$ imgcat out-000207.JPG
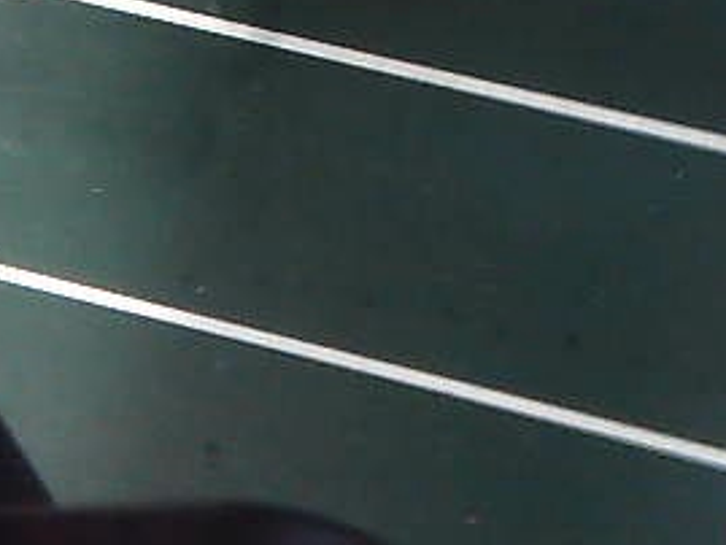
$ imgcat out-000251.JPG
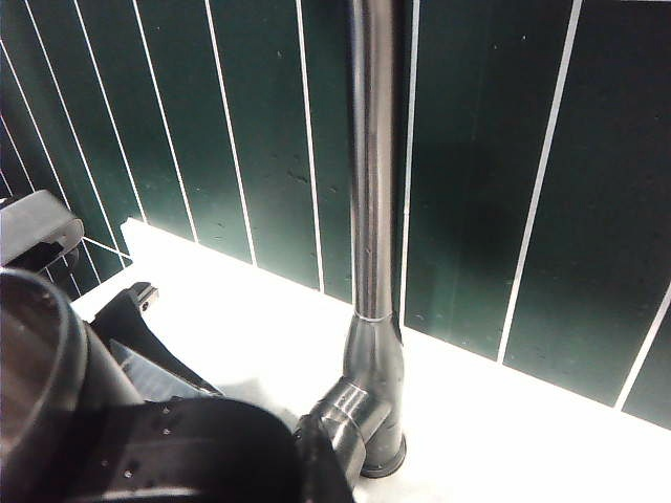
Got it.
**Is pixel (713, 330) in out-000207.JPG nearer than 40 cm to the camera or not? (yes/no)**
yes

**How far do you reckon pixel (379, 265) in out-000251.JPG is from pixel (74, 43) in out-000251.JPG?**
36.8 cm

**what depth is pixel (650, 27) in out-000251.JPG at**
20.1 cm

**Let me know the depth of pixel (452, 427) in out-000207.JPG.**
32.2 cm

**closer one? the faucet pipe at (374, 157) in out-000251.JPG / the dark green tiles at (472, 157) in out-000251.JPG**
the faucet pipe

